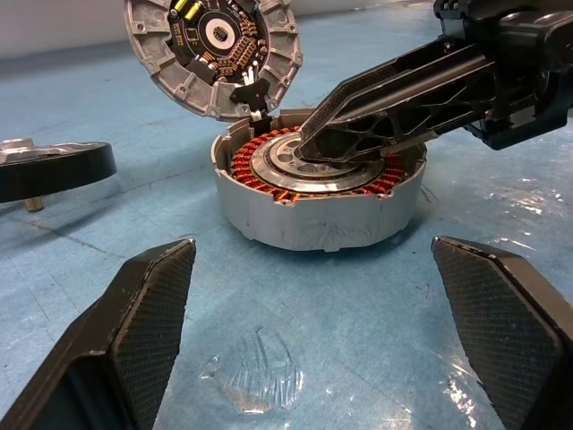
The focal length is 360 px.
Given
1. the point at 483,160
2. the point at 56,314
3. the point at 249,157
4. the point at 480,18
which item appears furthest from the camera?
the point at 483,160

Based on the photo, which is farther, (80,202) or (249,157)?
(80,202)

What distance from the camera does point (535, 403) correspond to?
0.063 meters

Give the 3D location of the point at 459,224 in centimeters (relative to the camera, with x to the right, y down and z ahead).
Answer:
(9.1, 0.4, 18.5)

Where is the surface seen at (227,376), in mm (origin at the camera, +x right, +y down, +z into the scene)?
(-20, 56, 122)

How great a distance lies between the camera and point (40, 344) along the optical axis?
0.133 meters

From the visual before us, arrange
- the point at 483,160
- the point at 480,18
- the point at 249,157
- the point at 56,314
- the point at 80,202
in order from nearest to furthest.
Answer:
the point at 480,18, the point at 56,314, the point at 249,157, the point at 80,202, the point at 483,160

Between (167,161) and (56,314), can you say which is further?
(167,161)

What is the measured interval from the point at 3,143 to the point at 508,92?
22.9cm

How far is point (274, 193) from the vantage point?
0.153 meters

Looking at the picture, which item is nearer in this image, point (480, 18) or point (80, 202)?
point (480, 18)

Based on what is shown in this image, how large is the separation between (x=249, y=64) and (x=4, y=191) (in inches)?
5.50

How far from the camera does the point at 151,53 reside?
175 millimetres

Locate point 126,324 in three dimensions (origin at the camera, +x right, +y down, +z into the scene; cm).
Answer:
(-2.9, 2.0, 6.3)

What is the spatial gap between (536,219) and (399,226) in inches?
3.50

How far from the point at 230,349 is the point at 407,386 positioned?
0.063 metres

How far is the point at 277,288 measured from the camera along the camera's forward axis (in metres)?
0.153

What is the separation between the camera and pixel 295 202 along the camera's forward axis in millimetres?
138

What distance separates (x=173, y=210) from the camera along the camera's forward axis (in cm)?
19.6

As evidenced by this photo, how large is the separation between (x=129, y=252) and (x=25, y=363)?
0.060 metres

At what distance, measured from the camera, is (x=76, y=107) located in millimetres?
314

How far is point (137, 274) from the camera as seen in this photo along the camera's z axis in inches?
2.99

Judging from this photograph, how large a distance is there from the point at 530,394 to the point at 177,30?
8.16 inches
